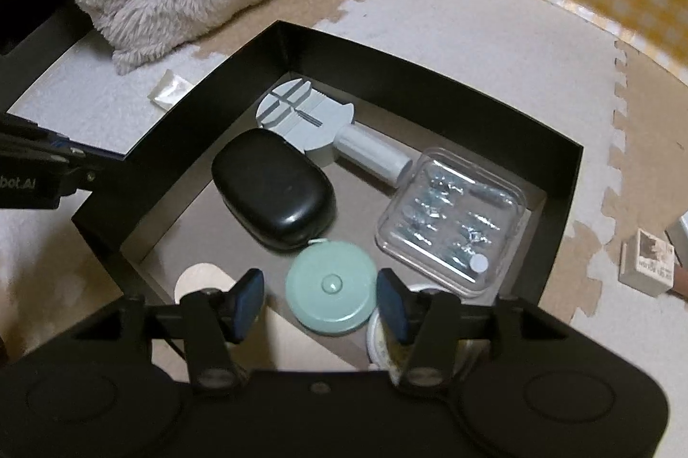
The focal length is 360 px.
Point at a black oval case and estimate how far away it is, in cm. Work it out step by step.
Position in the image: (272, 188)
Edges: (240, 223), (307, 157)
Apparent size = √((307 - 240)² + (223 - 157)²) = 94 px
True size ≈ 5.2 cm
Depth = focal length · true size / apparent size = 360 · 5.2 / 94 = 19.9 cm
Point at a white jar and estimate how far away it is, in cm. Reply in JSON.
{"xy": [381, 339], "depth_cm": 15.4}
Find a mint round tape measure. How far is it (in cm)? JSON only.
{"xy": [330, 293], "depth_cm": 17.3}
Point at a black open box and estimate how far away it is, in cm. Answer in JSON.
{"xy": [411, 66], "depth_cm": 17.8}
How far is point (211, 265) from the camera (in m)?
0.184
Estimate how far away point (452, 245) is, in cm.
18.8
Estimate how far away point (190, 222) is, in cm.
21.7
